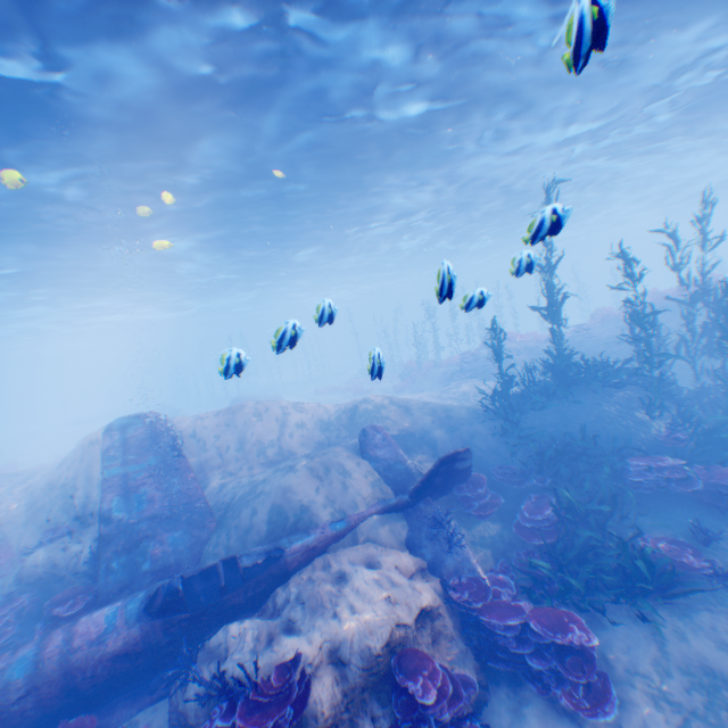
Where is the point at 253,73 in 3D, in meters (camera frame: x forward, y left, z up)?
(10.02, 3.05, 8.00)

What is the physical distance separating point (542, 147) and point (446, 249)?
23379 mm

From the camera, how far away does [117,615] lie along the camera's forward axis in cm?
672

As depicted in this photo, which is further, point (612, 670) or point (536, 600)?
point (536, 600)

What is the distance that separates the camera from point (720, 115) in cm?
1877

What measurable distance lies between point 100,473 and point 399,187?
1921 cm

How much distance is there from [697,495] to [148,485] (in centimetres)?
1396

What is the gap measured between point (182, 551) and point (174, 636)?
233cm

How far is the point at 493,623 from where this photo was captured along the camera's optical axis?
6.61 metres

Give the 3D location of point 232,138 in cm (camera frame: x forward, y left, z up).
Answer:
(1281, 462, 795)

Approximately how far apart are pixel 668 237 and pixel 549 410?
675 centimetres

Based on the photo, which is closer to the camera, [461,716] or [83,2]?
[461,716]

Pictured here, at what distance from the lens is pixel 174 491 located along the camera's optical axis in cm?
996

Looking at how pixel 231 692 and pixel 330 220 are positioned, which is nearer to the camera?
pixel 231 692

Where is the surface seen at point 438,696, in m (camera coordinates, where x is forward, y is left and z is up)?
(5.18, -1.06, -4.74)

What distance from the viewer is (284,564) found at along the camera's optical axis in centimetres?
759

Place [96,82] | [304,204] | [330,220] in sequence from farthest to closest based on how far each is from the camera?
[330,220] → [304,204] → [96,82]

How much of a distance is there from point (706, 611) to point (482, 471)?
530cm

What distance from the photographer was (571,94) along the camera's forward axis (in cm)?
1416

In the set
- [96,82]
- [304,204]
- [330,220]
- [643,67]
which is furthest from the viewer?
[330,220]

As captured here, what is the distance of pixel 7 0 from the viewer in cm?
703

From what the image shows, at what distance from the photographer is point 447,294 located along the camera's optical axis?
13.0ft

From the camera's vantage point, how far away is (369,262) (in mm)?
40531
